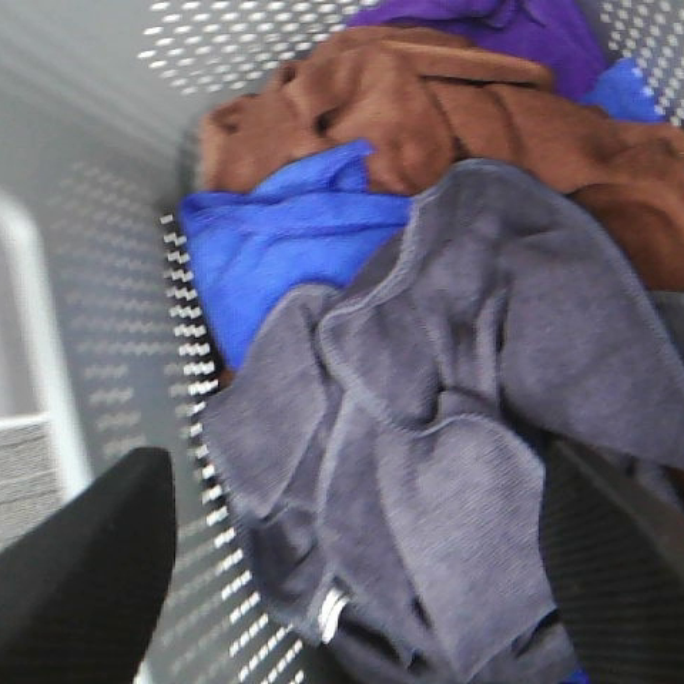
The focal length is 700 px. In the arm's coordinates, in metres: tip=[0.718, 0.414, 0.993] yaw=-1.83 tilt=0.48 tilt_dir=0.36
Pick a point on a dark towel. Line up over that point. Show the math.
Dark towel: pixel (473, 426)
Going straight down, the gripper lands at: (468, 401)
Error right in the image ≈ 0.004 m
Error up in the image ≈ -0.009 m
Image right, in the arm's axes = (cos(yaw), sin(yaw)) = (cos(-1.83), sin(-1.83)) = (-0.256, -0.967)
Image up, in the arm's axes = (-sin(yaw), cos(yaw)) = (0.967, -0.256)
Move = error right · image right + error up · image up = 0.004 · (-0.256, -0.967) + (-0.009) · (0.967, -0.256) = (-0.010, -0.002) m
Goal = tip + move = (0.718, 0.414) + (-0.010, -0.002) = (0.708, 0.412) m
Distance to move = √((-0.010)² + (-0.002)²) = 0.010 m
Lined up before the move (within 0.02 m)? 0.010 < 0.02, so yes
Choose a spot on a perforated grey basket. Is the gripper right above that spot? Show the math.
Perforated grey basket: pixel (87, 215)
Going straight down, the gripper lands at: (468, 401)
Error right in the image ≈ -0.164 m
Error up in the image ≈ 0.076 m
Image right, in the arm's axes = (cos(yaw), sin(yaw)) = (cos(-1.83), sin(-1.83)) = (-0.256, -0.967)
Image up, in the arm's axes = (-sin(yaw), cos(yaw)) = (0.967, -0.256)
Move = error right · image right + error up · image up = -0.164 · (-0.256, -0.967) + 0.076 · (0.967, -0.256) = (0.115, 0.139) m
Goal = tip + move = (0.718, 0.414) + (0.115, 0.139) = (0.833, 0.553) m
Distance to move = √(0.115² + 0.139²) = 0.180 m
Lined up (within 0.02 m)? 0.180 ≥ 0.02, so no
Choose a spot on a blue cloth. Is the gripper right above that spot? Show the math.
Blue cloth: pixel (285, 242)
Going straight down, the gripper lands at: (468, 401)
Error right in the image ≈ -0.089 m
Error up in the image ≈ 0.070 m
Image right, in the arm's axes = (cos(yaw), sin(yaw)) = (cos(-1.83), sin(-1.83)) = (-0.256, -0.967)
Image up, in the arm's axes = (-sin(yaw), cos(yaw)) = (0.967, -0.256)
Move = error right · image right + error up · image up = -0.089 · (-0.256, -0.967) + 0.070 · (0.967, -0.256) = (0.090, 0.068) m
Goal = tip + move = (0.718, 0.414) + (0.090, 0.068) = (0.808, 0.482) m
Distance to move = √(0.090² + 0.068²) = 0.113 m
Lined up (within 0.02 m)? 0.113 ≥ 0.02, so no
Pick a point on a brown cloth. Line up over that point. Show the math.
Brown cloth: pixel (473, 114)
Going straight down, the gripper lands at: (468, 401)
Error right in the image ≈ -0.003 m
Error up in the image ≈ 0.129 m
Image right, in the arm's axes = (cos(yaw), sin(yaw)) = (cos(-1.83), sin(-1.83)) = (-0.256, -0.967)
Image up, in the arm's axes = (-sin(yaw), cos(yaw)) = (0.967, -0.256)
Move = error right · image right + error up · image up = -0.003 · (-0.256, -0.967) + 0.129 · (0.967, -0.256) = (0.126, -0.030) m
Goal = tip + move = (0.718, 0.414) + (0.126, -0.030) = (0.844, 0.384) m
Distance to move = √(0.126² + (-0.030)²) = 0.130 m
Lined up before the move (within 0.02 m)? 0.130 ≥ 0.02, so no
